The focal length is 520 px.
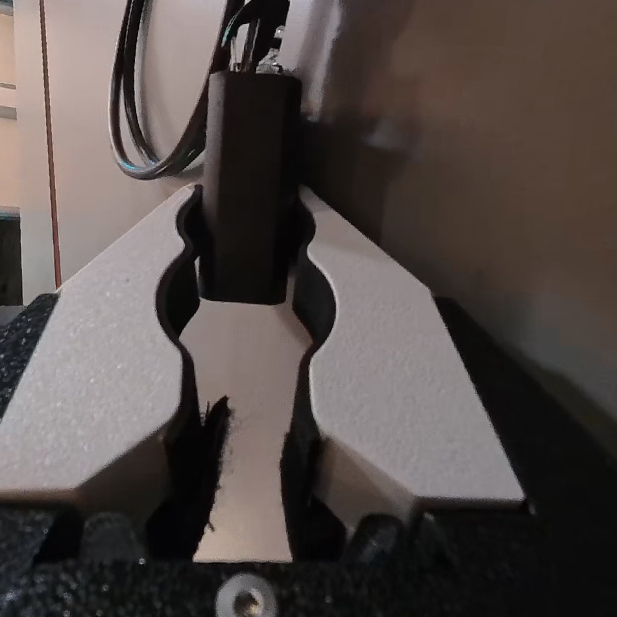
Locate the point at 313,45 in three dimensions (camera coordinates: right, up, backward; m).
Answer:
(0.001, 0.078, -0.145)

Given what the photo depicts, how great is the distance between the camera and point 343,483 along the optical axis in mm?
75

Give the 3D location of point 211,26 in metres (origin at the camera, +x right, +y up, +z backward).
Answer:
(-0.039, 0.114, -0.193)

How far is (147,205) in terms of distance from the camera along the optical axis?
249mm

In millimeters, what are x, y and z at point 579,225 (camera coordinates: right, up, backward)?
(45, 15, -95)

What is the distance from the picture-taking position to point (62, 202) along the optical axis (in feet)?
1.29

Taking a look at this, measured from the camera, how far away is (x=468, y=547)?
65 millimetres

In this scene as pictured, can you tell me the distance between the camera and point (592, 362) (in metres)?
0.10

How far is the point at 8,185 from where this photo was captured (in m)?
3.80

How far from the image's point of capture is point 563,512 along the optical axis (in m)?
0.07

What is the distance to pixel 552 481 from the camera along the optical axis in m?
0.07

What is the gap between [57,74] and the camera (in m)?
0.41
